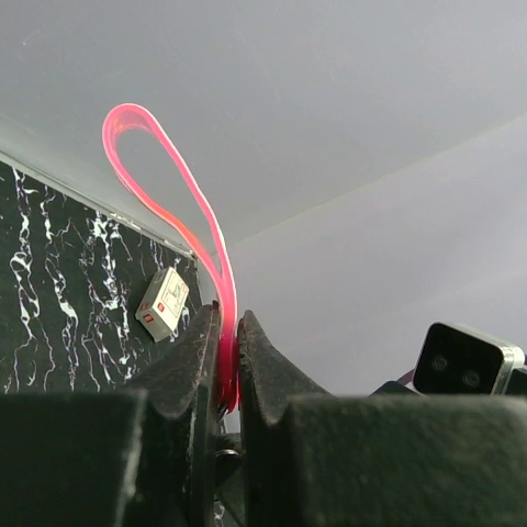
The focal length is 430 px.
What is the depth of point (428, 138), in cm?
71.2
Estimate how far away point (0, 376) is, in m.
0.41
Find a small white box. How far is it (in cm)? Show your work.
Pixel: (163, 305)
Edge pixels: (143, 295), (180, 312)
Size in pixels = sqrt((180 - 143)^2 + (312 - 295)^2) = 41 px
Physical size: about 6.2 cm
Distance = focal length * physical size / size in pixels = 430 * 6.2 / 41 = 65.0 cm
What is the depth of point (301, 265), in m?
0.80
